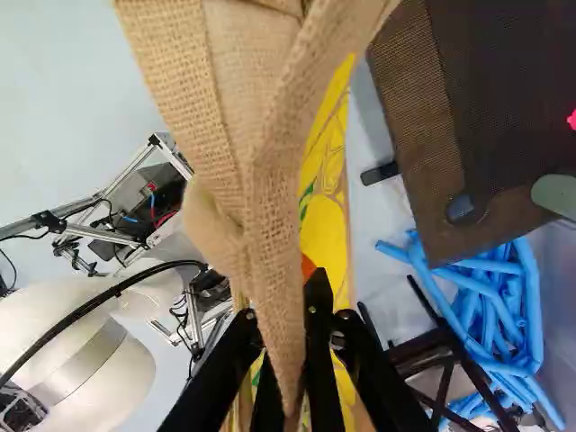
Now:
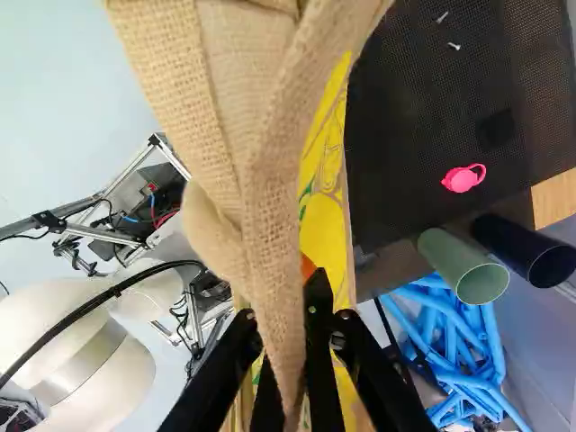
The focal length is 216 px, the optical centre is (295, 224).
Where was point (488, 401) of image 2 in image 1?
[521, 390]
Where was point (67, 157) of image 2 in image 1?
[94, 117]
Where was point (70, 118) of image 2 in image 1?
[101, 72]
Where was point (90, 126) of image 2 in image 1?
[123, 82]
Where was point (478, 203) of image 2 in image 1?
out of view
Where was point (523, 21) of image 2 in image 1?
out of view
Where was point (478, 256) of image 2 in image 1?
out of view
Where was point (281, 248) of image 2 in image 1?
moved
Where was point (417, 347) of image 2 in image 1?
[453, 334]
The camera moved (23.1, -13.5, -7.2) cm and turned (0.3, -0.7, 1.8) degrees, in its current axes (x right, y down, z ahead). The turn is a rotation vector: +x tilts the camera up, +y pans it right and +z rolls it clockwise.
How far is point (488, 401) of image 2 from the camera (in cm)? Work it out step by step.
In image 1: (521, 390)
Lens distortion: too large to triangulate
Estimated depth: about 130.7 cm
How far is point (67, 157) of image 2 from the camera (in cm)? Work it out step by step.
In image 1: (94, 117)
Lens distortion: small
With the camera's turn undone = (94, 117) rotated by (-0.3, 0.7, -1.8) degrees = (96, 126)
Parallax in y = 126 - 157 = -31 px
Pixels from centre = 126 - 224 = -98 px
Depth = (focal length * move down - pixels from centre * move ahead) / parallax = (216 * (-13.5) - (-98) * (-7.2)) / (-31) = (-2916 - 705.6) / (-31) = -3621.6 / (-31) = 116.8 cm
